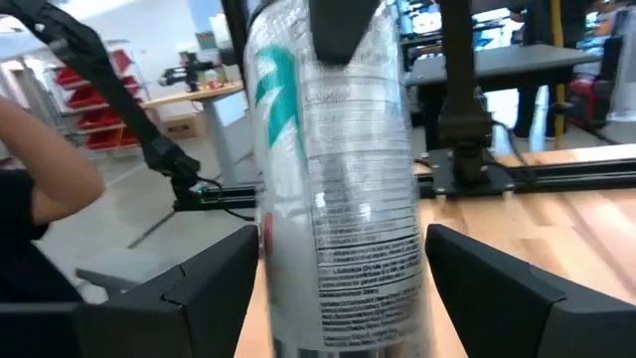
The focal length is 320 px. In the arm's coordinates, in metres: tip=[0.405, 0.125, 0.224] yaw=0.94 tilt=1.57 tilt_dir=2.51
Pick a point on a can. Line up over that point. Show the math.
Can: at (338, 168)
Spot straight below the gripper: (346, 234)
Error right in the picture ≈ 0.000 m
Error up in the picture ≈ -0.006 m (as if seen from straight overhead; perspective puts the point's pixel above the landing spot)
Picture right, in the arm's axes = (cos(yaw), sin(yaw)) = (cos(0.94), sin(0.94)) = (0.590, 0.808)
Picture up, in the arm's axes = (-sin(yaw), cos(yaw)) = (-0.808, 0.590)
Move = error right * picture right + error up * picture up = 0.000 * (0.590, 0.808) + (-0.006) * (-0.808, 0.590) = (0.005, -0.004) m
Goal = tip + move = (0.405, 0.125) + (0.005, -0.004) = (0.410, 0.121) m
Distance to move = sqrt(0.005^2 + (-0.004)^2) = 0.006 m
Lined up before the move (within 0.02 m)? 0.006 < 0.02, so yes
